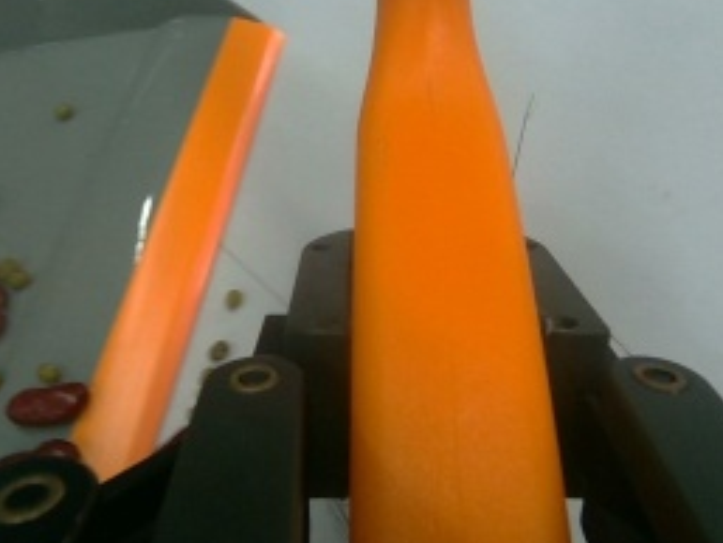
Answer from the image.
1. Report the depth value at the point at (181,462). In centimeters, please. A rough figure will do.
It's 6 centimeters away.
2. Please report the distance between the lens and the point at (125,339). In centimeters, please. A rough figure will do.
About 15 centimeters from the camera.
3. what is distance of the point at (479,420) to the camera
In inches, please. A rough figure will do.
3 inches.
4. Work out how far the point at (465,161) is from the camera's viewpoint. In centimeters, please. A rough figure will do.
Somewhere near 9 centimeters.
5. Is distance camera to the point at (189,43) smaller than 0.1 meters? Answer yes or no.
No.
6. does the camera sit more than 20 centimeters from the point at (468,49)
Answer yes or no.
No.
